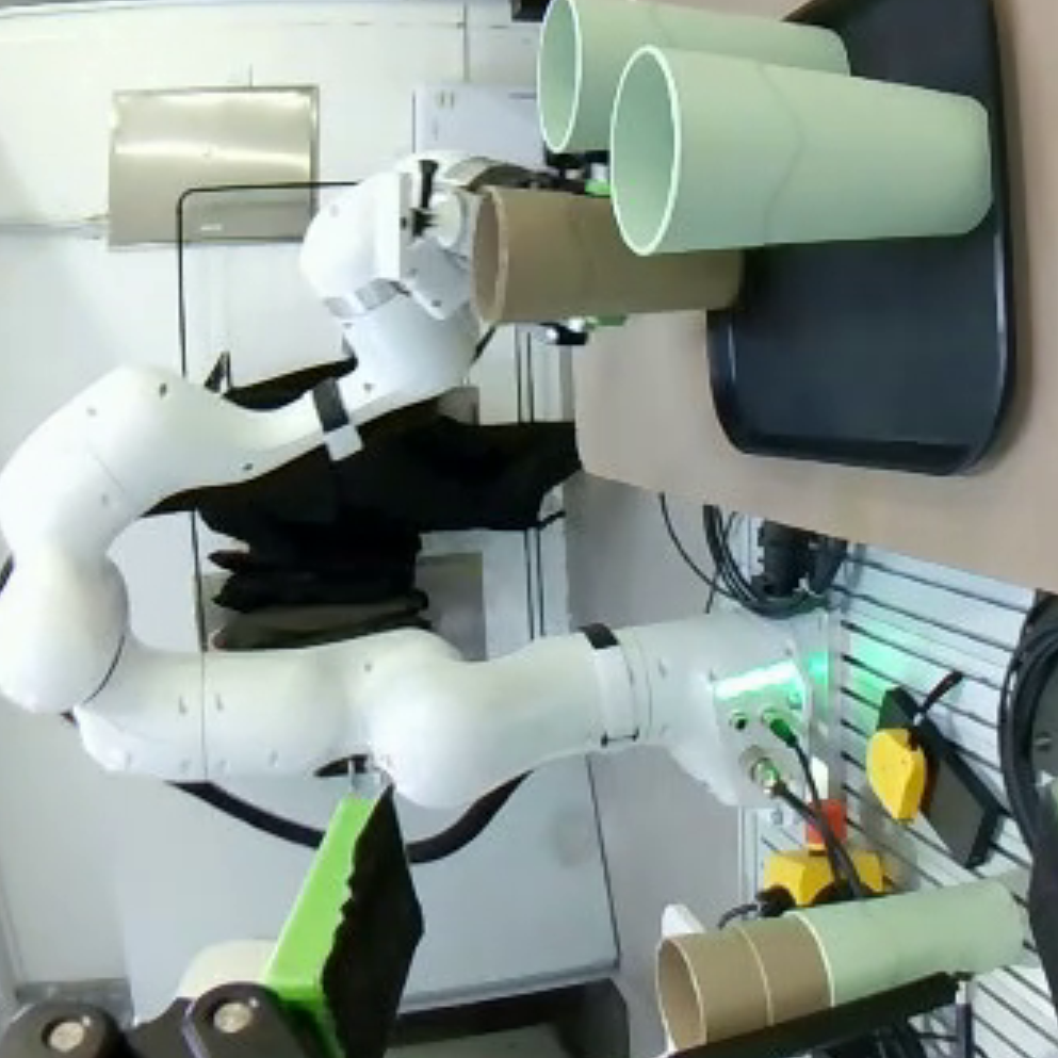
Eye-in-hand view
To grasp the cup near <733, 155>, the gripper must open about 0.074 m.
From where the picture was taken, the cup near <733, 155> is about 0.439 m away.
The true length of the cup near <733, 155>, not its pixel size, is 0.171 m.
